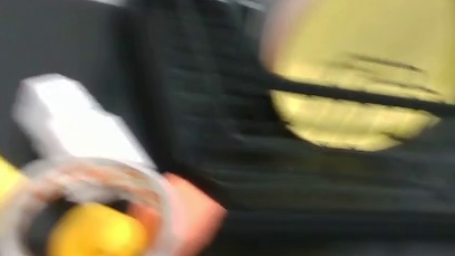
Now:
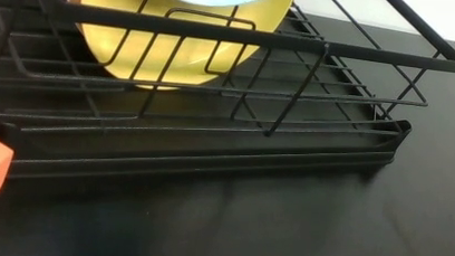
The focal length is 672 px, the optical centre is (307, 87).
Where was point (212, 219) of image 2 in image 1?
out of view
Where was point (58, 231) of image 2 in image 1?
out of view
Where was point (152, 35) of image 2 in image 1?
[335, 101]
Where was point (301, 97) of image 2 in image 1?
out of view
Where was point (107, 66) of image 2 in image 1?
[295, 128]
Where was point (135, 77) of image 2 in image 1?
[318, 139]
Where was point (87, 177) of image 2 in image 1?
[278, 231]
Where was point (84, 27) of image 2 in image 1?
[278, 94]
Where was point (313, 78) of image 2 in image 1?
out of view
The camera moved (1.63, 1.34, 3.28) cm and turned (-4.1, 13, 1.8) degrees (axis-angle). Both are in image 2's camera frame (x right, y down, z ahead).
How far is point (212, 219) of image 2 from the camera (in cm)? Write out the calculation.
In image 1: out of view, so can't triangulate
Depth by eye ≈ 47.9 cm
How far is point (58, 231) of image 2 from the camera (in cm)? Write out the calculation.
In image 1: out of view, so can't triangulate
Depth by eye ≈ 40.1 cm
